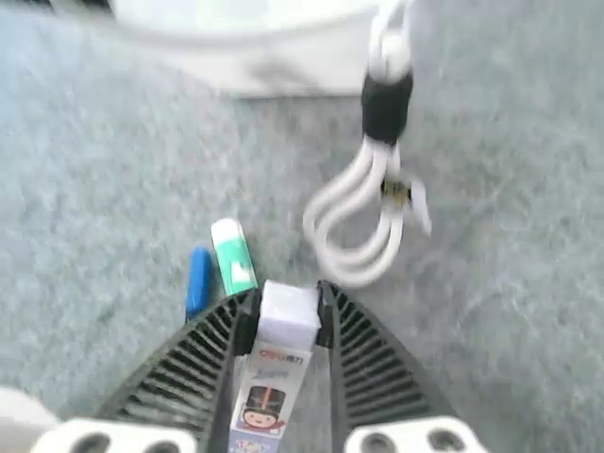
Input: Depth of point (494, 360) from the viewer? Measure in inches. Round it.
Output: About 9 inches.
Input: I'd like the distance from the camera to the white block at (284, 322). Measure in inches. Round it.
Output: 5 inches or so.
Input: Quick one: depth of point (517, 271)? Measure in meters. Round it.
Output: Looks like 0.25 meters.
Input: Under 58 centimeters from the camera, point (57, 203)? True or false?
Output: true
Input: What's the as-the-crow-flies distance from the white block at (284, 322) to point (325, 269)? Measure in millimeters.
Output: I get 143 millimeters.
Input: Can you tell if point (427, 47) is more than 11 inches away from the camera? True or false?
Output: true
